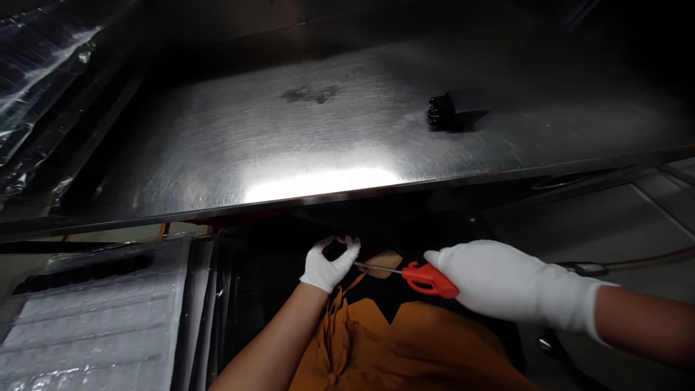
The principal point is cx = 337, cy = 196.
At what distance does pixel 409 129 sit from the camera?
212 mm

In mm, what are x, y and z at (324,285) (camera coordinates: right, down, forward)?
(-22, 206, 300)

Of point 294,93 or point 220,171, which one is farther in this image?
point 294,93

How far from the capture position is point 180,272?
1.347ft

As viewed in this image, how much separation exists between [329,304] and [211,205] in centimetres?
28.5

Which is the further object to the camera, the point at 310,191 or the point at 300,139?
the point at 300,139

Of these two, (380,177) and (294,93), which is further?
(294,93)

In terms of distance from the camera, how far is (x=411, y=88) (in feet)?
0.809

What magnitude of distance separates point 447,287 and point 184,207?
1.091ft

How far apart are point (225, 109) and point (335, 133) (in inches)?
8.09

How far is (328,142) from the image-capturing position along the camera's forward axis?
0.724 feet

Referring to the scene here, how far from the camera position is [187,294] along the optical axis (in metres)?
0.393

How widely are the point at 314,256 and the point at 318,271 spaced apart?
0.036 metres

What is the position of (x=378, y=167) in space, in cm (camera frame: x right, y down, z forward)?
(4.6, -4.4, 19.5)

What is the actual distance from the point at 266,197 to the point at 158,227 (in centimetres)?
154.4

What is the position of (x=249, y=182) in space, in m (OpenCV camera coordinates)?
(-0.105, -0.022, 0.208)

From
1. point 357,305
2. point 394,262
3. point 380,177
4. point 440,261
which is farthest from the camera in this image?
point 394,262

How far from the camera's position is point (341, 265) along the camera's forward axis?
33.5cm

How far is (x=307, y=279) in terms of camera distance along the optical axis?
303mm

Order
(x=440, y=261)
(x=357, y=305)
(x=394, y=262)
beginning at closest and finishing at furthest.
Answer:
(x=440, y=261) → (x=357, y=305) → (x=394, y=262)

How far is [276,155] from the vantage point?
0.222 metres

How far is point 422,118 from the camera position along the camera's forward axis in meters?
0.217

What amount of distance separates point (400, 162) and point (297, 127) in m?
0.155
